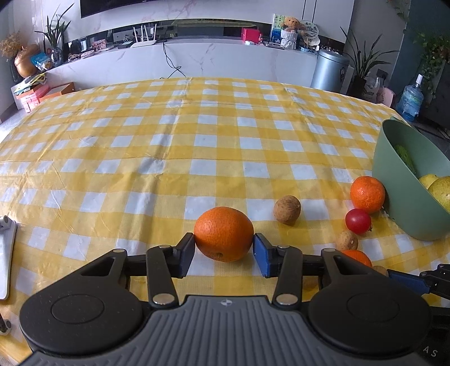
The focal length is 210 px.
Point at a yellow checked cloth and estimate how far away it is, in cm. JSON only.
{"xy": [122, 165], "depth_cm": 23.8}
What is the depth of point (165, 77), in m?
1.432
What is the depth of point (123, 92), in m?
0.390
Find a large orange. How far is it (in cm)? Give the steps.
Position in the image: (222, 231)
Endpoints: (218, 260), (228, 207)
Span in pixels = √((228 − 218)² + (260 − 207)²) = 54 px
True span ≈ 3.9 cm
Depth = focal length × true span ÷ span in pixels = 210 × 3.9 ÷ 54 = 15.2 cm
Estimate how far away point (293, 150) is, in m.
0.279
